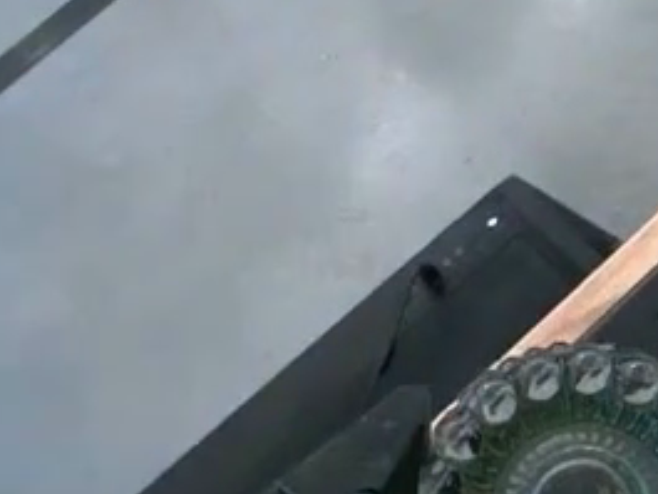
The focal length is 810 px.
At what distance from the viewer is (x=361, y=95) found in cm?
131.6

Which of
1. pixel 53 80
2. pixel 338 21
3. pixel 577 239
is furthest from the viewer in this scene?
pixel 53 80

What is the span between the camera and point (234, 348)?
1.252 m

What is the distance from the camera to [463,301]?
0.629 m

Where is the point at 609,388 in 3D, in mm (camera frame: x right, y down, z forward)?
(34, 17, 93)

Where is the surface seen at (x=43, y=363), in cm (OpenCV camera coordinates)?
(-43.5, 18.6, 136.7)

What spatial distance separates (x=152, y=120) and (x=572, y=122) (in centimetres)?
70.8

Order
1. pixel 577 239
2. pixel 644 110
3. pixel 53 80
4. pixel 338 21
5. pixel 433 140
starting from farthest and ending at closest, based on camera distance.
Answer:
1. pixel 53 80
2. pixel 338 21
3. pixel 433 140
4. pixel 644 110
5. pixel 577 239

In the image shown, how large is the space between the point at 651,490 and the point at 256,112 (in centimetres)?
132.7

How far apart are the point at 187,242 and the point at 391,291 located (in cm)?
72.4

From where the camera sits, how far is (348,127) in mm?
1305

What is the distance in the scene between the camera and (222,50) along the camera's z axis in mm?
1453

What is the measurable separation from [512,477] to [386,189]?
1158mm

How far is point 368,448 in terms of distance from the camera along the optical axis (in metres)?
0.085

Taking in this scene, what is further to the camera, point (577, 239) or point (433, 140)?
point (433, 140)

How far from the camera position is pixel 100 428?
4.226ft

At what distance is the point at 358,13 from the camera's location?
4.501 feet

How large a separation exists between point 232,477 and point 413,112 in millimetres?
741

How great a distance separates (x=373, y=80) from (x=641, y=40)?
0.422 m

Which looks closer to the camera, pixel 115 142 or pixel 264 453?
pixel 264 453

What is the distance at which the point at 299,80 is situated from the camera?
54.06 inches

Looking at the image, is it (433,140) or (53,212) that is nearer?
(433,140)

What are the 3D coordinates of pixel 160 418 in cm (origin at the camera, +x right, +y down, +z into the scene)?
(-24.3, 25.6, 125.7)
